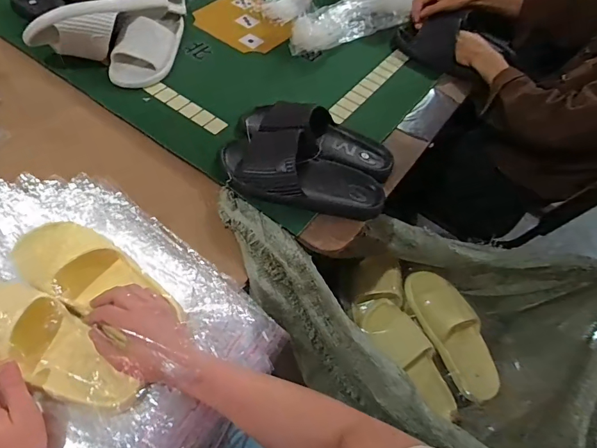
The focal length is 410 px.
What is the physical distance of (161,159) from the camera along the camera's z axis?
26.01 inches

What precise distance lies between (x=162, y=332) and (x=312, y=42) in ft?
2.409

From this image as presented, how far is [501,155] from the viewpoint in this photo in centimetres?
97.6

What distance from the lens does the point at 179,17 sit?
2.933 feet

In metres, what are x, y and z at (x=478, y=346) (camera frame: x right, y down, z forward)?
(0.342, 0.238, 0.829)

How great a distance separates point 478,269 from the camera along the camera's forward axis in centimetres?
89.1

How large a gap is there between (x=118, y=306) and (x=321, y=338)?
0.326m

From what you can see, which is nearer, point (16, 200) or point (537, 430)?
point (16, 200)

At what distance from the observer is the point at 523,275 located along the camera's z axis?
0.837m

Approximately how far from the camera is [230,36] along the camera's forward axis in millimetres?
954

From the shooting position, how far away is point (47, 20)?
0.672 m

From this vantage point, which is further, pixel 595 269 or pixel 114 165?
pixel 595 269

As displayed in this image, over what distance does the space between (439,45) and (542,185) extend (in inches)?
15.53

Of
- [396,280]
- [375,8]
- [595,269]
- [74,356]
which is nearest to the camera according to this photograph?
[74,356]

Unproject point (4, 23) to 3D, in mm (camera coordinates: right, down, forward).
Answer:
(-618, -422, 812)

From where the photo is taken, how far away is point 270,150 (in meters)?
0.670

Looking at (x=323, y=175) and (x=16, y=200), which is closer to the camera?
(x=16, y=200)

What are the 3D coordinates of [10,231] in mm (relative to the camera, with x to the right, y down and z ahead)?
(-399, 9, 523)

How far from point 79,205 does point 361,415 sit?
47.2 cm

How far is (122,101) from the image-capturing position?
0.734 metres

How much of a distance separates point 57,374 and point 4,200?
0.268 metres

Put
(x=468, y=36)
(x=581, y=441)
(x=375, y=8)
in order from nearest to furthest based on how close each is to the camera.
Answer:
(x=581, y=441) < (x=468, y=36) < (x=375, y=8)

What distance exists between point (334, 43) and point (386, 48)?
0.142 meters
